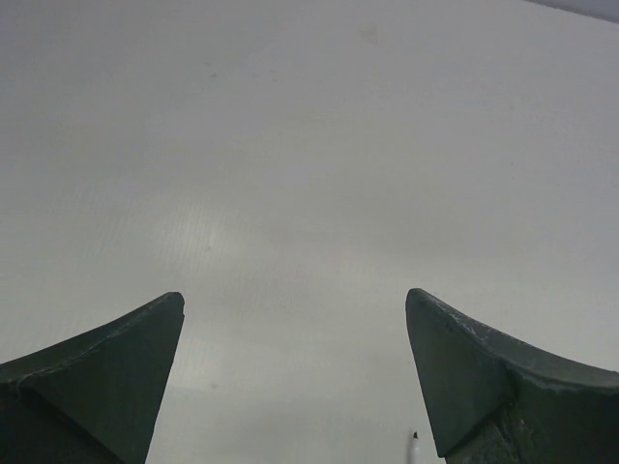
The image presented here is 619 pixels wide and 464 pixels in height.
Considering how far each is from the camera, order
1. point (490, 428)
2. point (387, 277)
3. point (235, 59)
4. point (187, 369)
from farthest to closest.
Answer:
point (235, 59)
point (387, 277)
point (187, 369)
point (490, 428)

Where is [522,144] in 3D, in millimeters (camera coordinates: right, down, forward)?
(211, -92, 378)

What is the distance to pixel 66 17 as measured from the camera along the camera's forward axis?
0.348m

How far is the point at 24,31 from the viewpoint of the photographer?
33.7 centimetres

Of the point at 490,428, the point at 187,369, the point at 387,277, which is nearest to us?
the point at 490,428

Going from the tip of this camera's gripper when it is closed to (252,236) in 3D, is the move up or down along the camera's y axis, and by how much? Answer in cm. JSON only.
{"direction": "up", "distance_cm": 2.4}

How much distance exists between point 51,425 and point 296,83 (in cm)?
34.4

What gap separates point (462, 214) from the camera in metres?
0.340

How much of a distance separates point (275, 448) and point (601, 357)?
27.8 centimetres

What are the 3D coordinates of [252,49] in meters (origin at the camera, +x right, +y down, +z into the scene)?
(-0.060, -0.183, 0.368)

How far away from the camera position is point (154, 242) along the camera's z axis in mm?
290

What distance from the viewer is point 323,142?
0.343 m

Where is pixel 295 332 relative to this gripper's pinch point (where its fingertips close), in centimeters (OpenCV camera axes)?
(-0.6, 4.8, 13.4)

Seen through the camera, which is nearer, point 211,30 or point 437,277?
point 437,277

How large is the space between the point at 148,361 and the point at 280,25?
0.370 metres

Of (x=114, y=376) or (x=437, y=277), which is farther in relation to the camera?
(x=437, y=277)

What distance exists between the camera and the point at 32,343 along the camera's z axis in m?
0.254

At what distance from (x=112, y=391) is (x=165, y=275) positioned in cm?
19.7

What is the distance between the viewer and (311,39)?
383mm

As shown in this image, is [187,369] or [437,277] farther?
[437,277]

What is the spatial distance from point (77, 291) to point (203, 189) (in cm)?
11.9

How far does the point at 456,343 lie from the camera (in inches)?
3.88

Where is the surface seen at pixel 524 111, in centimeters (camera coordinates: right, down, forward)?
(22.3, -13.1, 39.4)

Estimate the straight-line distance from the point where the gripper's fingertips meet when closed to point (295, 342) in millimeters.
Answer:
143

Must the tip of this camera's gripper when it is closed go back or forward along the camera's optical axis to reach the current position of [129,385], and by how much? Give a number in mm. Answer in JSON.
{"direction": "back", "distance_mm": 45}

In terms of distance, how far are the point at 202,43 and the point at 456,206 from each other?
0.287 meters

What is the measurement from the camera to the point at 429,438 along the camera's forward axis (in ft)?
0.888
